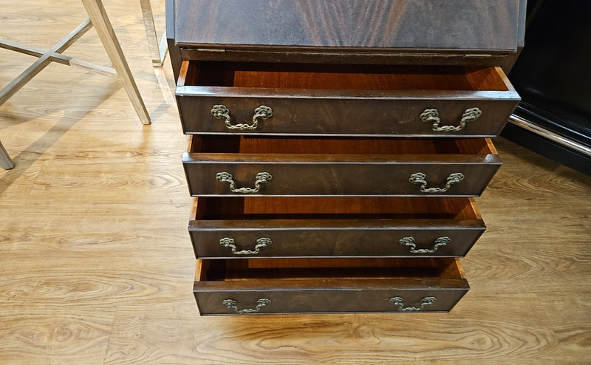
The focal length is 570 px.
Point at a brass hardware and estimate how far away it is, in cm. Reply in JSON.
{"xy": [241, 126], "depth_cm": 121.0}
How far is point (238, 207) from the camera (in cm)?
147.8
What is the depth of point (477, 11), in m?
1.219
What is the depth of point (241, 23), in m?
1.174
